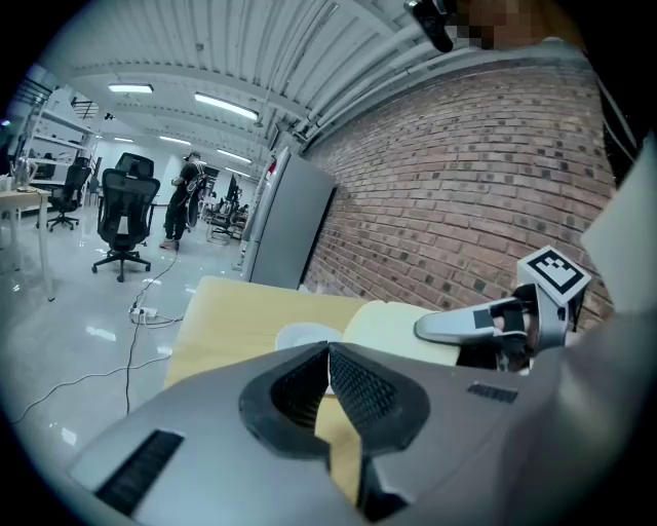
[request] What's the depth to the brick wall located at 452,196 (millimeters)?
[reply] 593 millimeters
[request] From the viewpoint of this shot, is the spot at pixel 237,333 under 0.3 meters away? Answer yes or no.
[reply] yes
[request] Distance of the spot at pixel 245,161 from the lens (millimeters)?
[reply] 3767 millimeters
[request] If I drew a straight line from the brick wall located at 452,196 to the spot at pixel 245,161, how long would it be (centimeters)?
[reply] 513.3 centimeters
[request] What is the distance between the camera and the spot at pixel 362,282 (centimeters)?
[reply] 100.2 centimeters
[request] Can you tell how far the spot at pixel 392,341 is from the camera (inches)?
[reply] 5.9 inches
